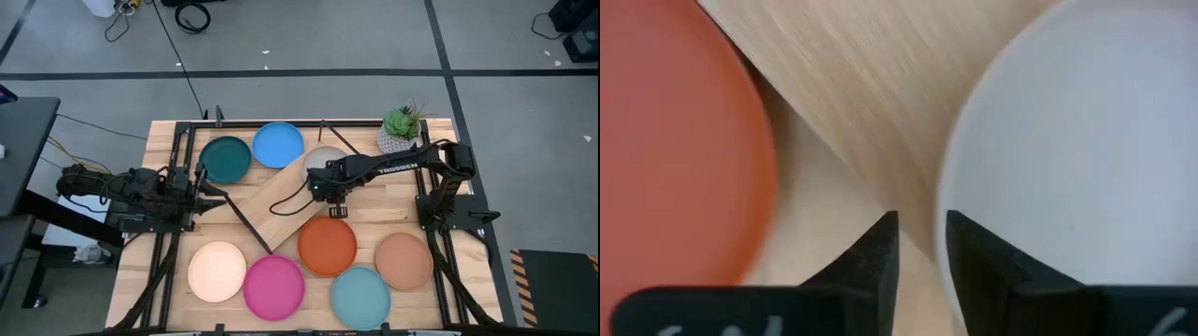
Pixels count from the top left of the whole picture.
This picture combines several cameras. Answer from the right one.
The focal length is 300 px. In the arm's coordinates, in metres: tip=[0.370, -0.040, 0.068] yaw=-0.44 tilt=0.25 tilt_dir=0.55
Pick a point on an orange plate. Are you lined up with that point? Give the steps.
Orange plate: at (675, 140)
Spot straight below the gripper: (910, 200)
Offset right in the image ≈ -0.116 m
Offset up in the image ≈ 0.026 m
Image right, in the arm's axes = (cos(yaw), sin(yaw)) = (cos(-0.44), sin(-0.44)) = (0.905, -0.426)
Image up, in the arm's axes = (-sin(yaw), cos(yaw)) = (0.426, 0.905)
Move = offset right · image right + offset up · image up = -0.116 · (0.905, -0.426) + 0.026 · (0.426, 0.905) = (-0.094, 0.073) m
Goal = tip + move = (0.370, -0.040) + (-0.094, 0.073) = (0.276, 0.033) m
Length of the move = √((-0.094)² + 0.073²) = 0.119 m
Lined up (within 0.02 m)? 0.119 ≥ 0.02, so no
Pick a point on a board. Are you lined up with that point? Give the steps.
Board: at (852, 84)
Spot straight below the gripper: (910, 200)
Offset right in the image ≈ -0.025 m
Offset up in the image ≈ 0.051 m
Image right, in the arm's axes = (cos(yaw), sin(yaw)) = (cos(-0.44), sin(-0.44)) = (0.905, -0.426)
Image up, in the arm's axes = (-sin(yaw), cos(yaw)) = (0.426, 0.905)
Move = offset right · image right + offset up · image up = -0.025 · (0.905, -0.426) + 0.051 · (0.426, 0.905) = (-0.001, 0.057) m
Goal = tip + move = (0.370, -0.040) + (-0.001, 0.057) = (0.369, 0.017) m
Length of the move = √((-0.001)² + 0.057²) = 0.057 m
Lined up (within 0.02 m)? 0.057 ≥ 0.02, so no
